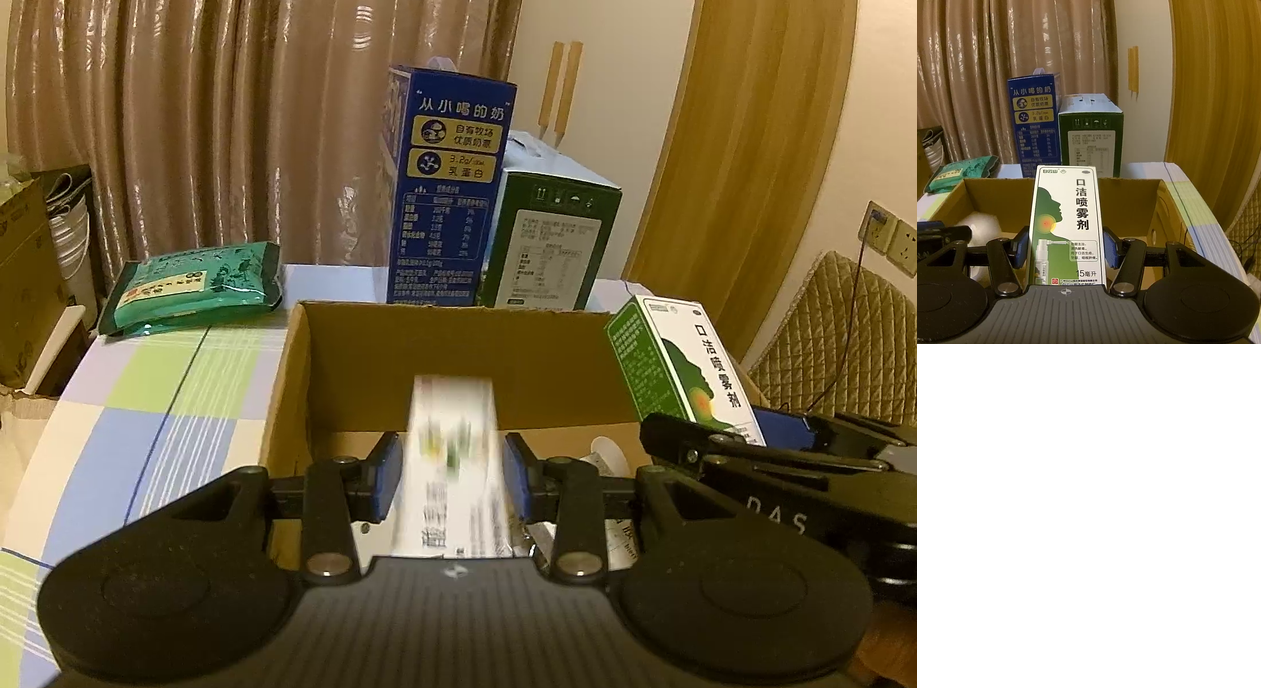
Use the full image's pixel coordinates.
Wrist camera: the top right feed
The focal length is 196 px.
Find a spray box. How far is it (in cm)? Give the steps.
Pixel: (1066, 225)
Edge pixels: (1029, 226), (1101, 226)
Size in pixels = 1101 - 1029 = 72 px
True size ≈ 4.3 cm
Distance = focal length · true size / size in pixels = 196 · 4.3 / 72 = 11.7 cm
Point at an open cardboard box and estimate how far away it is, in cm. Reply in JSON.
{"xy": [1153, 206], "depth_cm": 28.8}
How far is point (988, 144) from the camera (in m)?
1.37
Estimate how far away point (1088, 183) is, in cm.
13.5
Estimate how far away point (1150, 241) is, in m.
0.30
